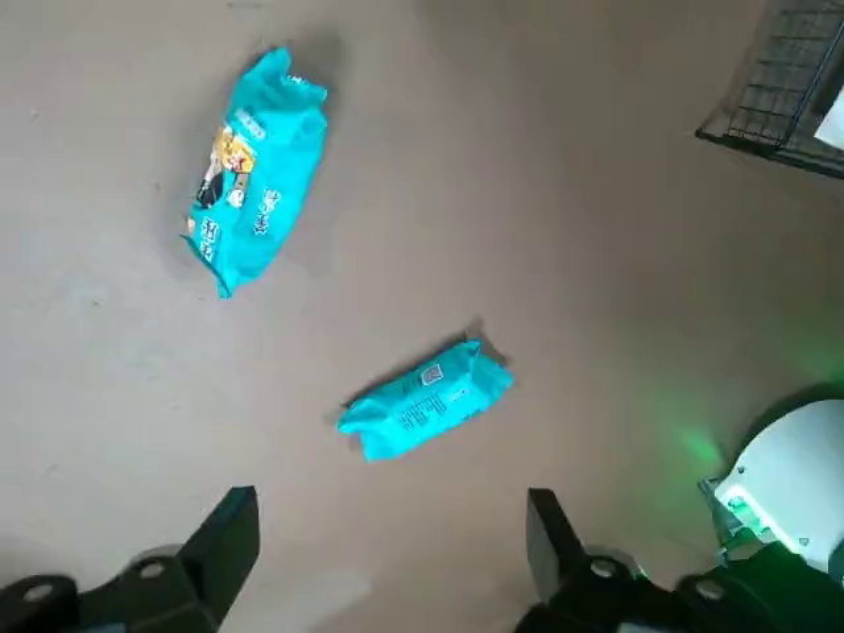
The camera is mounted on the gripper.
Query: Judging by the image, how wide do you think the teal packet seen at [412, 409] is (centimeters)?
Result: 5.1
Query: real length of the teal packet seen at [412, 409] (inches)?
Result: 4.6
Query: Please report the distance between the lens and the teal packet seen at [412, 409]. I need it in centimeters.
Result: 36.5
